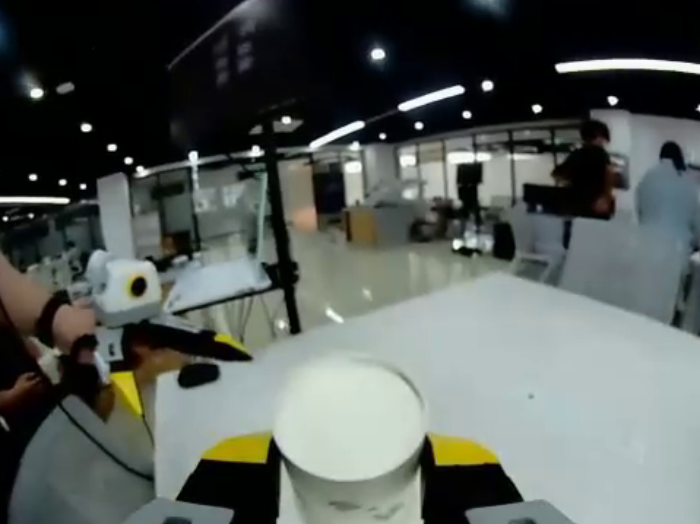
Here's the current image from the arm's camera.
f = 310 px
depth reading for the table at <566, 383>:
44 cm
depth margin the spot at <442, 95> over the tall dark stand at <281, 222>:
323 cm
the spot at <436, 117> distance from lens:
572 cm
